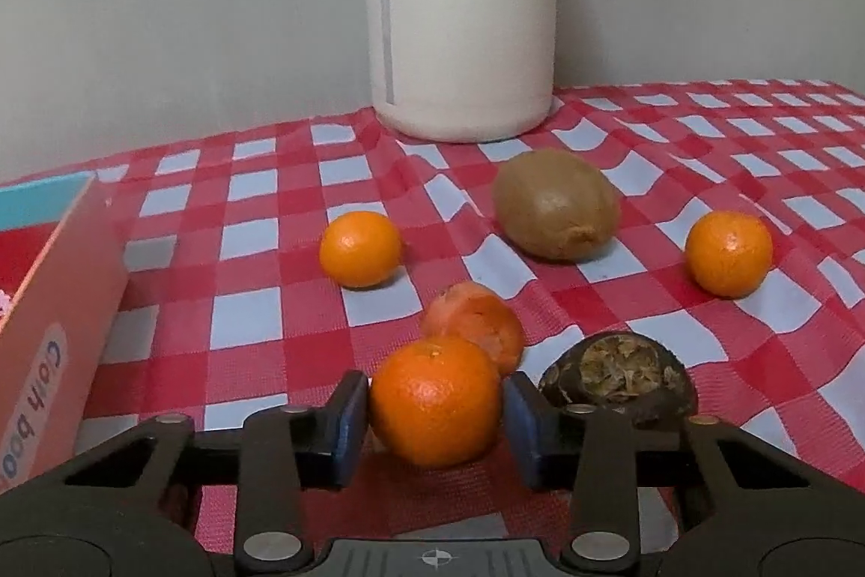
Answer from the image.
- the kiwi located at (x=556, y=203) width: 52 millimetres
- distance from camera to the kiwi located at (x=556, y=203): 221 millimetres
